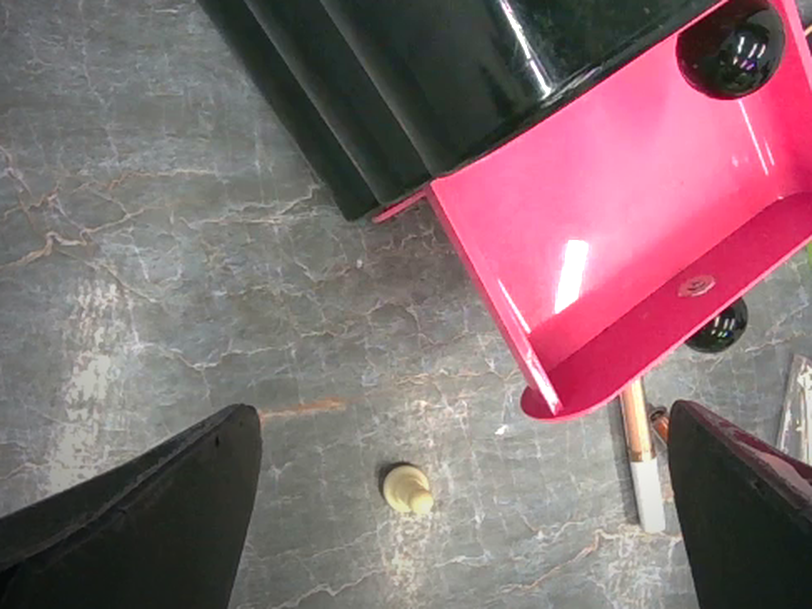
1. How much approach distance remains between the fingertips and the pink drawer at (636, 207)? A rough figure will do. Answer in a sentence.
The fingertips would come level with the pink drawer at (636, 207) after a forward move of 0.14m.
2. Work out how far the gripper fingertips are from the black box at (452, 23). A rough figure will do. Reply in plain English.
Straight-line range from the fingertips to the black box at (452, 23): 0.09m.
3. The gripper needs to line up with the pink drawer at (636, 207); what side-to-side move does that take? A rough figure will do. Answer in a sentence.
I need to move sideways to line up with the pink drawer at (636, 207), and the move is 0.07m to the right.
